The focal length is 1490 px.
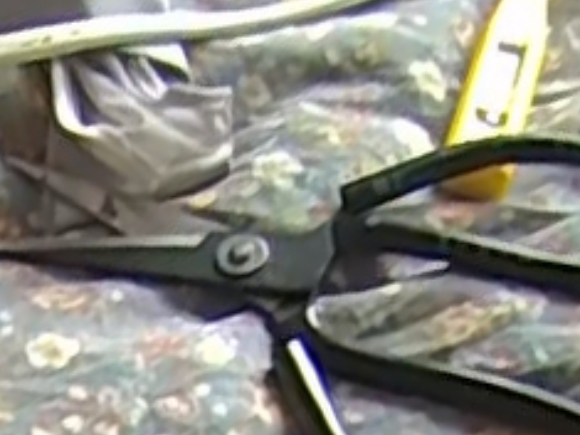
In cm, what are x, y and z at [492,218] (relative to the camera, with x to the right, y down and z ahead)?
(5.1, 0.0, 37.5)

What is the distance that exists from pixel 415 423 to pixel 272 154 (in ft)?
0.289

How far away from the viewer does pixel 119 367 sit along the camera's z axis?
0.333 metres

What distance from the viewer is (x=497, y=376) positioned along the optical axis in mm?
333

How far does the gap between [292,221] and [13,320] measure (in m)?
0.071

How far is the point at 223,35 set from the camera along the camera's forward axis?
408mm

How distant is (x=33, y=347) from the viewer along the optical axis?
0.336 meters

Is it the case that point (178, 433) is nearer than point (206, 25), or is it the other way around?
point (178, 433)

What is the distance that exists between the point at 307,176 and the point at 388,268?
0.105 feet

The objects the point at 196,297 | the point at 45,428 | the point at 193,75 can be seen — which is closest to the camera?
the point at 45,428

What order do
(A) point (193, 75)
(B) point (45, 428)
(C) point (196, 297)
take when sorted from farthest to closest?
(A) point (193, 75) > (C) point (196, 297) > (B) point (45, 428)

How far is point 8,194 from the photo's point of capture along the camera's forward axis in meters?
0.385

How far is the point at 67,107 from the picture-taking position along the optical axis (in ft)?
1.254

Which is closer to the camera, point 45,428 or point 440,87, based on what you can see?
point 45,428

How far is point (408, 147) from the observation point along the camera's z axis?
15.59 inches

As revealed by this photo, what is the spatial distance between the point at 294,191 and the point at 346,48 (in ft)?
0.183

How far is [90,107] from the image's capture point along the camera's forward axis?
1.250 feet

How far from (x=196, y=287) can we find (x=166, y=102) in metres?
0.048

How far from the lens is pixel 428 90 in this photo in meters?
0.409

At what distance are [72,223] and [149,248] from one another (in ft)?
0.077

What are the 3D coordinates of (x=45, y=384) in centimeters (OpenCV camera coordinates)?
(-5.3, 3.6, 32.9)

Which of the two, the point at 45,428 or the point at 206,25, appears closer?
the point at 45,428

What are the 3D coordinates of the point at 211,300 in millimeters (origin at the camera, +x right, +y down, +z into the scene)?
(-19, 20, 356)
